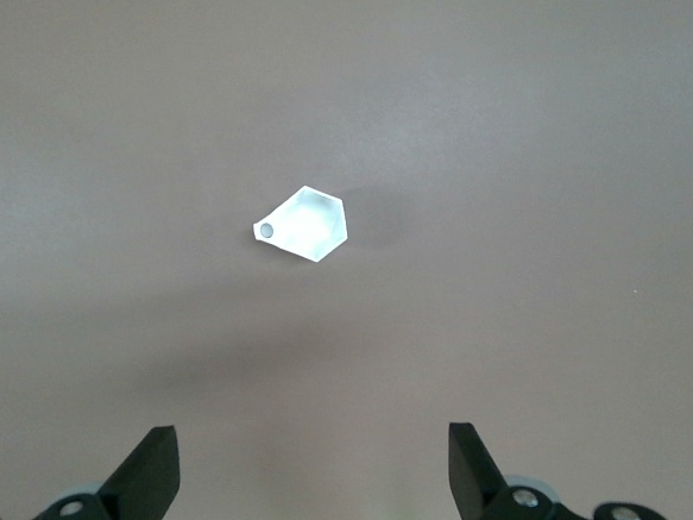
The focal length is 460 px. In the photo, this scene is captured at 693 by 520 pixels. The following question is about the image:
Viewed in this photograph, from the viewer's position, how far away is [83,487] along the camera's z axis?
26.61 inches

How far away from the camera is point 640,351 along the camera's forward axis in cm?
65.3

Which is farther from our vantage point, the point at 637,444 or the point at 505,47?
the point at 637,444

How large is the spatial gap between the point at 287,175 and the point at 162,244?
7.74 inches

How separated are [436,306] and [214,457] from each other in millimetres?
394

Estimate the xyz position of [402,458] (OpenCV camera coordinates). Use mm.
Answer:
(82, 293, 673)

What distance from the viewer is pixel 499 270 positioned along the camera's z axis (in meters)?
0.636

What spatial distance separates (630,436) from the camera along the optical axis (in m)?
0.671

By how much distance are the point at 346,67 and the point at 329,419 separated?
1.597 feet

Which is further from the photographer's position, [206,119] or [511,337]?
[511,337]

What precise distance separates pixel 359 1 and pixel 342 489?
0.679 m

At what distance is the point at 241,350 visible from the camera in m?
0.650

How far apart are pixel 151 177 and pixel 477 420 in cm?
57.1

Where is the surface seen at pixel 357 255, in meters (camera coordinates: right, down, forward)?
(0.015, -0.006, 0.632)

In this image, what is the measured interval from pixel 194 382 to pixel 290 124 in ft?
1.267

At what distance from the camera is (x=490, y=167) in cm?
61.7

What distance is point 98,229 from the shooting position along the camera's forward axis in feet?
2.052

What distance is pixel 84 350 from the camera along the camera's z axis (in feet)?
2.127

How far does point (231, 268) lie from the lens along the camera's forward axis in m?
0.634

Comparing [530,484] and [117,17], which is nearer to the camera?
[117,17]

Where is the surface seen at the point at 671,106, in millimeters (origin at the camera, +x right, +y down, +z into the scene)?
(429, -203, 606)
